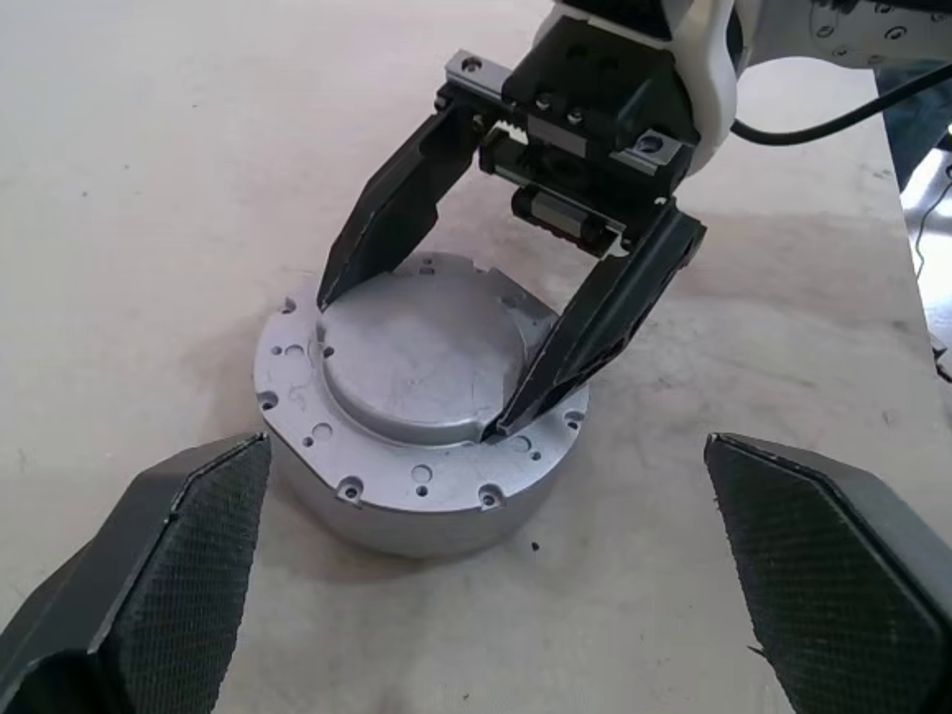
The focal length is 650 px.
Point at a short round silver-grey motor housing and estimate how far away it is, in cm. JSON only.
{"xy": [380, 387], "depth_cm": 16.7}
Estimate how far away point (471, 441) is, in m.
0.17
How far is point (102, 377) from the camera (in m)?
0.20
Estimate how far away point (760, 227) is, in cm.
27.9
